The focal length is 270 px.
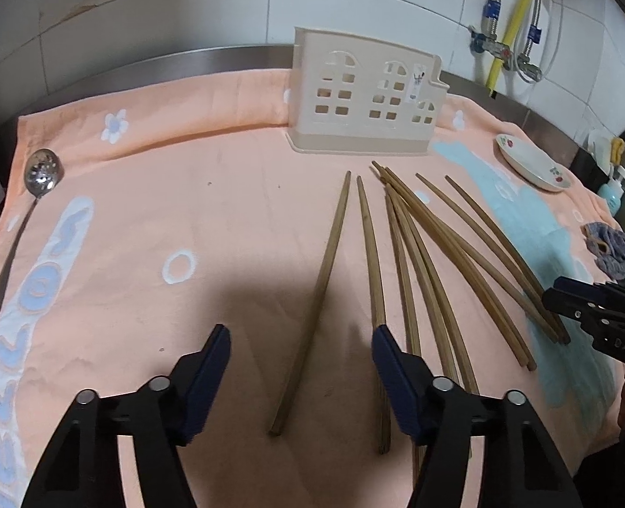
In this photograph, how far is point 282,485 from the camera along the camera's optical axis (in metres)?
0.091

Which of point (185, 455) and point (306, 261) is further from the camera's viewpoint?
point (306, 261)

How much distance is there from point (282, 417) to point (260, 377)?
25mm

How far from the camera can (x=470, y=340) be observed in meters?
0.154

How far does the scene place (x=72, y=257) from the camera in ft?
0.522

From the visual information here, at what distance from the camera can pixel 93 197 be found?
0.690ft

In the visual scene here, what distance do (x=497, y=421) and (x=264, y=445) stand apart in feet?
0.331

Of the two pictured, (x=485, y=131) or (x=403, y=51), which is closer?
(x=403, y=51)

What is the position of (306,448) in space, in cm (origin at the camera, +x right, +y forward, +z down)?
(-0.2, 10.5, 9.2)

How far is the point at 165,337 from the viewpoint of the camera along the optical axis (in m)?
0.133

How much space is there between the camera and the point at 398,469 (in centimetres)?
9.9

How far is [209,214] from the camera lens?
205mm

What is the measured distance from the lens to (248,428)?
10.9cm

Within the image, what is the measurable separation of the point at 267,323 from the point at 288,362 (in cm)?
2.6

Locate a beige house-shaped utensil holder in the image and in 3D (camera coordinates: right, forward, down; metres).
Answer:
[365, 103], at (0.058, 0.257, -0.162)

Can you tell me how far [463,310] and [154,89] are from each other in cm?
39.2

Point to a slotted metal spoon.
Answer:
(40, 173)

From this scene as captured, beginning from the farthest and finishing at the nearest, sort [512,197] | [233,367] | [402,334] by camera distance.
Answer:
1. [512,197]
2. [402,334]
3. [233,367]

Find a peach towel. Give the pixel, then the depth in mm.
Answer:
[210, 205], 213 mm

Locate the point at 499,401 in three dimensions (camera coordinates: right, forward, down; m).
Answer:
(0.063, 0.064, 0.048)
